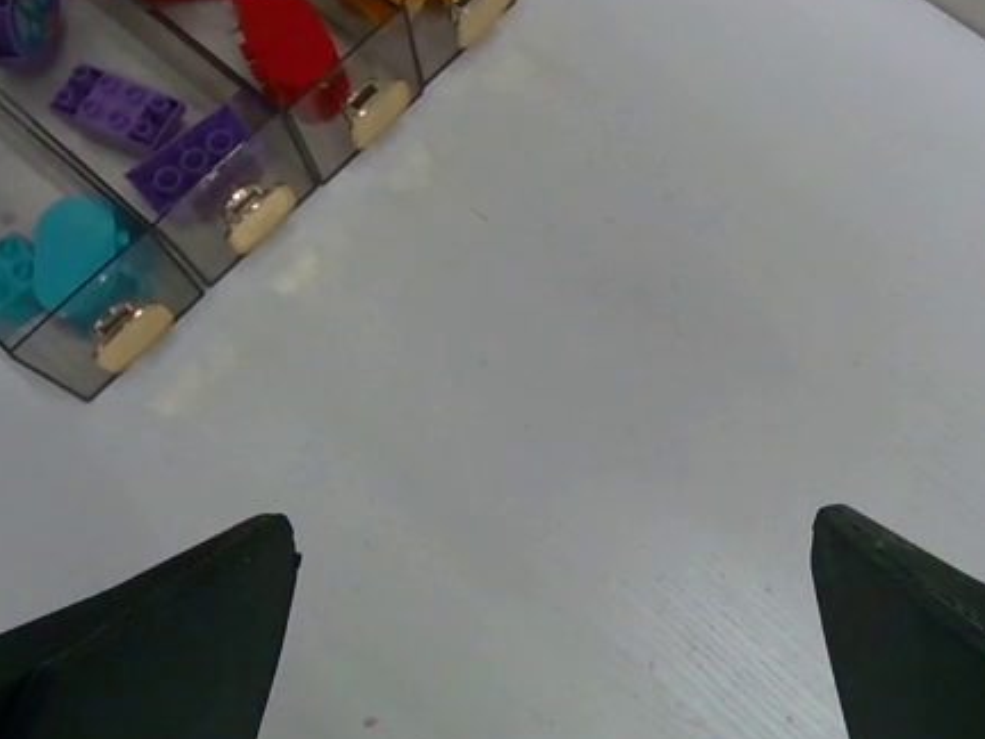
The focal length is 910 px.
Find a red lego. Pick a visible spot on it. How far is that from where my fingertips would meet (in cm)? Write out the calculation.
Where the fingertips would meet: at (552, 529), depth ≈ 14.9 cm
Red lego: at (288, 46), depth ≈ 45.9 cm
Ahead = object depth - fingertip depth = 45.9 - 14.9 = 31.0 cm
Right of the fingertips ≈ -14.6 cm
Down from the fingertips ≈ -20.7 cm
Distance = √(ahead² + right² + down²) = √(31.0² + (-14.6)² + (-20.7)²) = 40.0 cm
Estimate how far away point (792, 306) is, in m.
0.455
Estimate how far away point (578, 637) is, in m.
0.406
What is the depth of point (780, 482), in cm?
42.8
